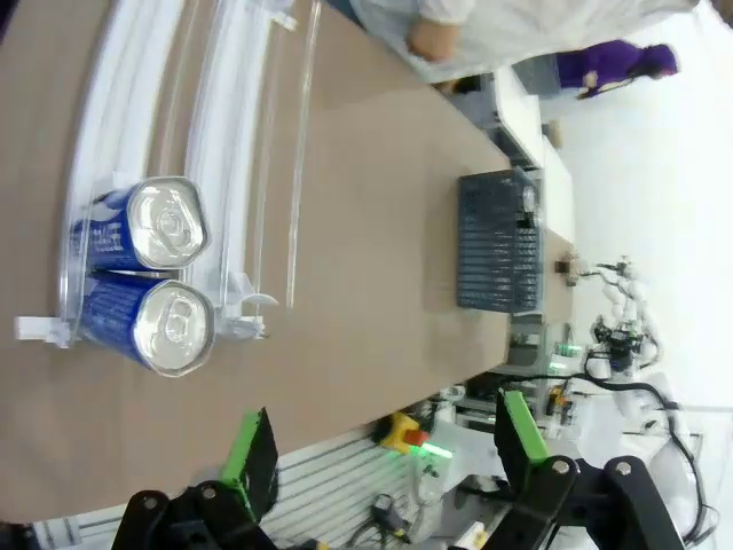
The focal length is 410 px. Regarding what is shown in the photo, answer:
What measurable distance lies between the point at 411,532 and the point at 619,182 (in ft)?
12.858

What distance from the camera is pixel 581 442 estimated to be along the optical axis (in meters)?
2.367

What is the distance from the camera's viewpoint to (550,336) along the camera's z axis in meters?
2.533

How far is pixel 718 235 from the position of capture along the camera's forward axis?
3.002 m

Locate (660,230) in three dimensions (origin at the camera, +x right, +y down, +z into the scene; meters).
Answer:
(2.808, -0.644, 3.371)

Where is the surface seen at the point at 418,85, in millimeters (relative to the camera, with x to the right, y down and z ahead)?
(81, -387, 690)

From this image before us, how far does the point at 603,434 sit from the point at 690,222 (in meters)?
2.401

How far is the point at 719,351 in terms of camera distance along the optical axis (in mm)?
3025

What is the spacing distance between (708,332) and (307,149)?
4275mm

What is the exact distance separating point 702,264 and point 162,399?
4.395 metres

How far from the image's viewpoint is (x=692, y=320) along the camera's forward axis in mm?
3209

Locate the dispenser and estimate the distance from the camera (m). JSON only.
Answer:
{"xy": [230, 103], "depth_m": 0.370}

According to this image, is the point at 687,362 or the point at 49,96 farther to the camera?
the point at 687,362

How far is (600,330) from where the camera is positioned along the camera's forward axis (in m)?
0.972

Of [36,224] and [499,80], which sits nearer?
[36,224]

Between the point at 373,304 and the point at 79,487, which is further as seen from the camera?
the point at 373,304

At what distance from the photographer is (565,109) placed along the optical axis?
12.619 ft

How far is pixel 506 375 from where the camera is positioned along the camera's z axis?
2.753 meters
